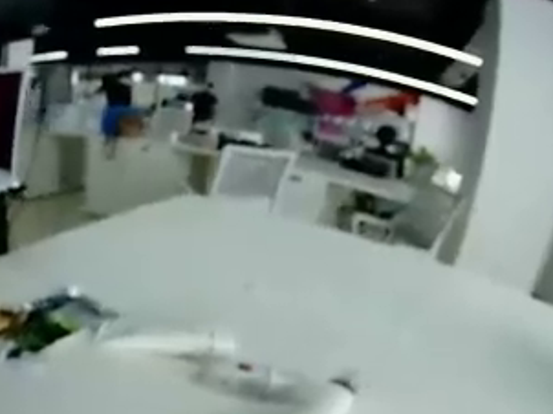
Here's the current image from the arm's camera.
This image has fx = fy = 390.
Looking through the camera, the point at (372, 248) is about 1.14 meters away.
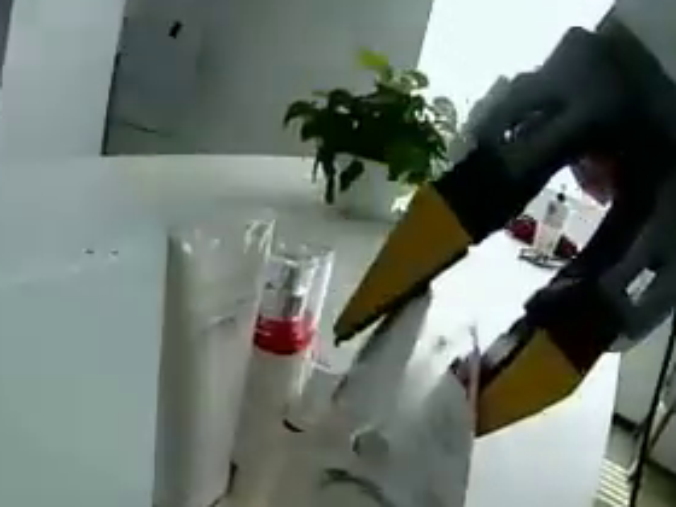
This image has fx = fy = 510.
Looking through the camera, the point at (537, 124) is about 0.14 meters away.
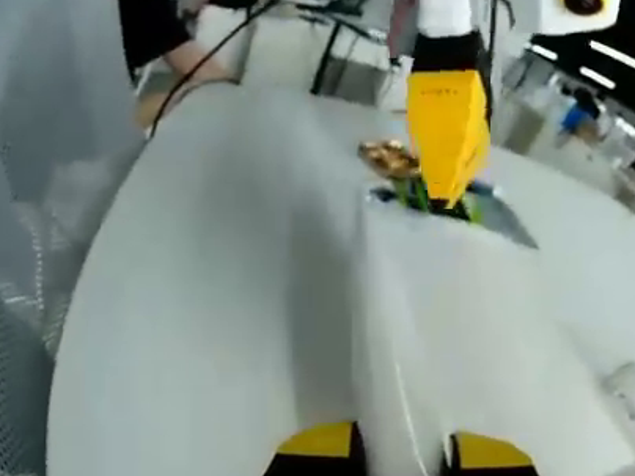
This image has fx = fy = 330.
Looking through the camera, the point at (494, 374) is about 0.15 meters away.
